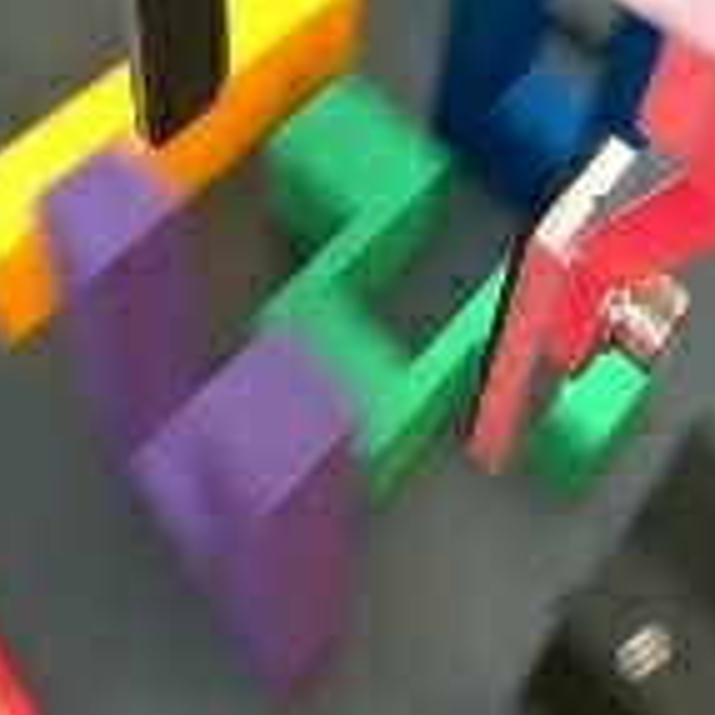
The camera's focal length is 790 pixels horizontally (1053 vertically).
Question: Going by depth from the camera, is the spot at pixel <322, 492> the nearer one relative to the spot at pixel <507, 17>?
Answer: Yes

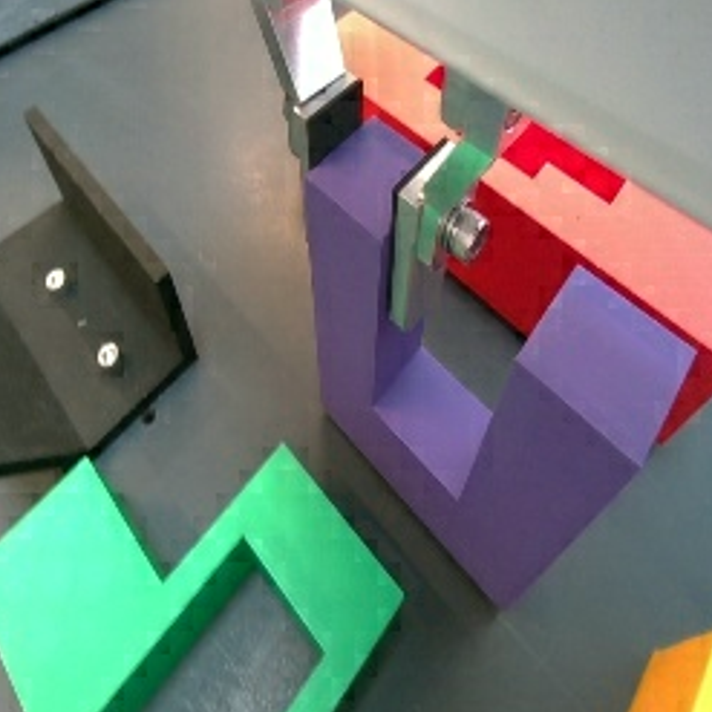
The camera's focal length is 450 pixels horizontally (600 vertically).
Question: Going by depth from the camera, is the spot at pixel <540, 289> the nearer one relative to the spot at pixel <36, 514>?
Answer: No

